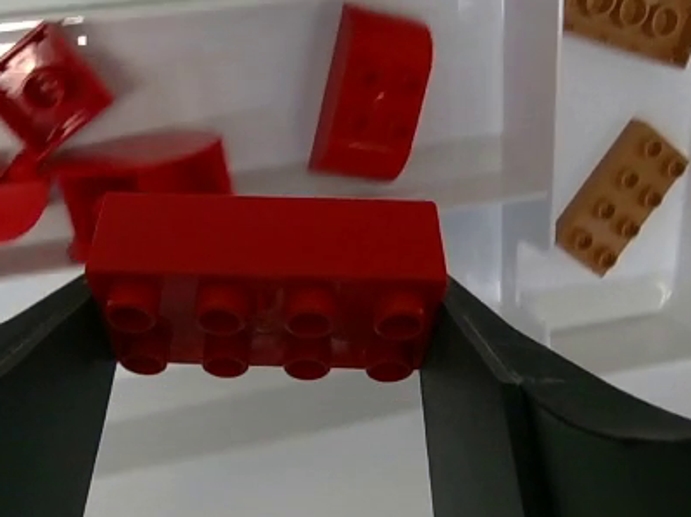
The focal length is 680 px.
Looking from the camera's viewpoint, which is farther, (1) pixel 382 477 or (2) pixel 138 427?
(1) pixel 382 477

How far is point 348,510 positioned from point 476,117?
0.19m

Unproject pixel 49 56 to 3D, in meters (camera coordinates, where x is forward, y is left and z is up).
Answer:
(0.200, 0.091, 0.062)

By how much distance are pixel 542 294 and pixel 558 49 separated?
11.9cm

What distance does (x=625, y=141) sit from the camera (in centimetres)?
29.6

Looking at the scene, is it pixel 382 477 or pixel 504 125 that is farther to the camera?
pixel 382 477

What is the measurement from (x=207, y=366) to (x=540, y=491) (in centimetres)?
8.0

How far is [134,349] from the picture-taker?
13.2 cm

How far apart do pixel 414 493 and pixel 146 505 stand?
126 mm

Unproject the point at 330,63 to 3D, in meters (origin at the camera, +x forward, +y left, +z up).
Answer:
(0.246, 0.006, 0.071)

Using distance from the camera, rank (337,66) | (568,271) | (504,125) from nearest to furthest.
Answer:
1. (337,66)
2. (504,125)
3. (568,271)

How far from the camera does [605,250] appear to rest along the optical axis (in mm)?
304

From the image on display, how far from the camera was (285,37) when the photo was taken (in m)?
0.24

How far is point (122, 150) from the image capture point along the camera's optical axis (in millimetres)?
227

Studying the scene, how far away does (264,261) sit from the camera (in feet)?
0.40

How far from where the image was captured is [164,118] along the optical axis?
237 millimetres

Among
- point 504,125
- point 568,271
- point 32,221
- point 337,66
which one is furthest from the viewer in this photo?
point 568,271

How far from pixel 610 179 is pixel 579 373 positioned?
224 millimetres

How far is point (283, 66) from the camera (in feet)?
0.80

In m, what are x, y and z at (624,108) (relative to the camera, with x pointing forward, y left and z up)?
(0.296, -0.118, 0.064)

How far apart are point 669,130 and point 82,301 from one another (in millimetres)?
273

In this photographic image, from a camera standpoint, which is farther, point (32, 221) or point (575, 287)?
point (575, 287)

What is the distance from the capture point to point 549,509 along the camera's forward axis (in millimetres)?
71
